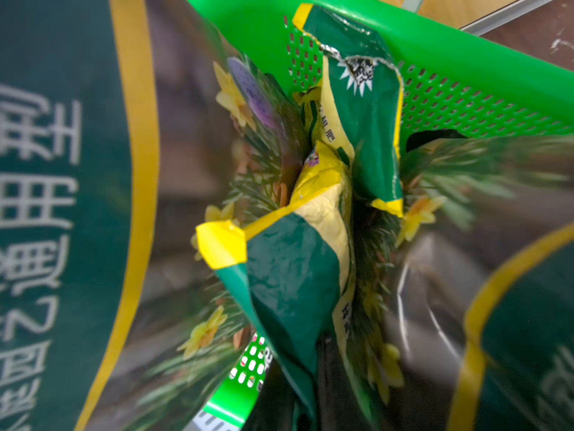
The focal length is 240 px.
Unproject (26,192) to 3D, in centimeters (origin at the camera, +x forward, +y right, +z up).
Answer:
(4.6, -4.6, 0.4)

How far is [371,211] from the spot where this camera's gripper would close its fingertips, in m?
0.067

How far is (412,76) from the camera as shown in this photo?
0.152 meters

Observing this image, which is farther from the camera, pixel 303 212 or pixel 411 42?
pixel 411 42

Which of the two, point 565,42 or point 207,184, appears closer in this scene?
point 207,184

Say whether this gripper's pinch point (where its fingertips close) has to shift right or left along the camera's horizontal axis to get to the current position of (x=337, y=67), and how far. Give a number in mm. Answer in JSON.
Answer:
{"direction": "right", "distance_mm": 19}

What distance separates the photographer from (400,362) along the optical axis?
0.267ft

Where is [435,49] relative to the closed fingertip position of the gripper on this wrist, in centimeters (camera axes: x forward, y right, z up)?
(3.6, 7.9, 13.8)

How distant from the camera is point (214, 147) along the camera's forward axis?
0.074 metres

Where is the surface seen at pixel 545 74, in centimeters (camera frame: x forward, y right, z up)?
(12.3, 14.4, 7.3)

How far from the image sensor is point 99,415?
8.0 cm

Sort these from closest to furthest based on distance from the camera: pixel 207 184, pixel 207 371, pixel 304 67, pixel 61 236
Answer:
pixel 61 236, pixel 207 184, pixel 207 371, pixel 304 67

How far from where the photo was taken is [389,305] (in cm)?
9.0

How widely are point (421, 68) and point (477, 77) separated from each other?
0.033m

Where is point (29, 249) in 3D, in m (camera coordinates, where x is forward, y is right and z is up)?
(0.049, -0.048, -0.006)

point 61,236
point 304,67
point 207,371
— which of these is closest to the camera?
point 61,236

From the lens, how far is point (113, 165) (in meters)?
0.054

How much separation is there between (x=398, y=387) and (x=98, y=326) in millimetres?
92

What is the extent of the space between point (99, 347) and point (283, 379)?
0.050 meters

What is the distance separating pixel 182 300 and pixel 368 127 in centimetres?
10.2

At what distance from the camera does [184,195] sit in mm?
67

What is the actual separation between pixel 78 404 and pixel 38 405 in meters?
0.011

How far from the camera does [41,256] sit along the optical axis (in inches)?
2.00

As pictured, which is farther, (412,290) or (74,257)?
(412,290)

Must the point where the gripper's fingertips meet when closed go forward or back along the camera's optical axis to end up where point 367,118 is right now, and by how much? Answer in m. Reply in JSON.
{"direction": "forward", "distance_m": 0.018}

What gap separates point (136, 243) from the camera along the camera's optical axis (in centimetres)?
6.1
